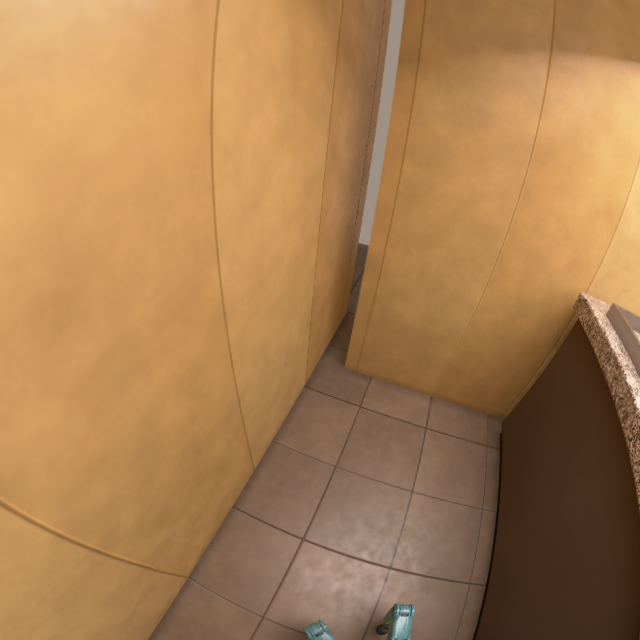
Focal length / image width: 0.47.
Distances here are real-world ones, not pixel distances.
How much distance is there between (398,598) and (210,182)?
138.5 cm

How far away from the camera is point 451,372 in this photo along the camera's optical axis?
1412 millimetres

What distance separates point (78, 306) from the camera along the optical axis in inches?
11.25

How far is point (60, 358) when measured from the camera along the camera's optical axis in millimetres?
272

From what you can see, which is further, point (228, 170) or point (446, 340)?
point (446, 340)

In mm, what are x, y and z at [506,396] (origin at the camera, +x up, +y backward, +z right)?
(-406, -1354, 989)

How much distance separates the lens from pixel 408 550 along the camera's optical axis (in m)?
0.91

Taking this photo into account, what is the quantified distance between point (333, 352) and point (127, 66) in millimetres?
1659

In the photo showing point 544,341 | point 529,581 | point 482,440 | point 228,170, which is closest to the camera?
point 228,170

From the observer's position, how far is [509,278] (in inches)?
40.91

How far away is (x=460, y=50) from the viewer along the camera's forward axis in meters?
0.64

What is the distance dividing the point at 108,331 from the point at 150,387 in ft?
0.50

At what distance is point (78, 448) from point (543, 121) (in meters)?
1.45

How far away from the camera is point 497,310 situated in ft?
3.72

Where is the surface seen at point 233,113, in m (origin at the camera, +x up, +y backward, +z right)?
(0.357, -0.422, -0.150)

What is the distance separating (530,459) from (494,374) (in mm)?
485

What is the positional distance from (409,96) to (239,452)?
4.482 feet

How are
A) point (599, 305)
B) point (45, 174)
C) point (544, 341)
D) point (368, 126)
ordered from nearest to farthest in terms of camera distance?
point (45, 174) < point (599, 305) < point (544, 341) < point (368, 126)

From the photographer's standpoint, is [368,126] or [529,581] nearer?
[529,581]

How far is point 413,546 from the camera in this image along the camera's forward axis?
3.039 feet

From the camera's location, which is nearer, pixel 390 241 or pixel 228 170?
pixel 228 170

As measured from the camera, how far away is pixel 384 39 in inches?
38.06

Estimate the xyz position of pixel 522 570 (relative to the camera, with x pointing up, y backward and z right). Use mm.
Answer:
(-850, -602, 687)
